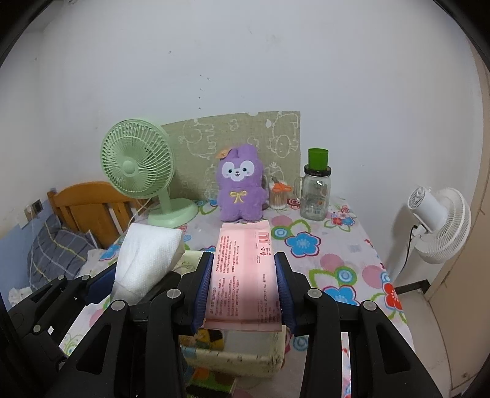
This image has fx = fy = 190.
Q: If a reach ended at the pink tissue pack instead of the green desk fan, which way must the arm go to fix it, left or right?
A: Left.
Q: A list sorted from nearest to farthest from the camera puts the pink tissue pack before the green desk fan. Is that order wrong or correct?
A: Correct.
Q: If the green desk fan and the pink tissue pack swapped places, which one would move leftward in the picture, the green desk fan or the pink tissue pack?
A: The pink tissue pack.
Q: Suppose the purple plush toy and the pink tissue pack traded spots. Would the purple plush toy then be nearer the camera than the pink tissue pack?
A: Yes.
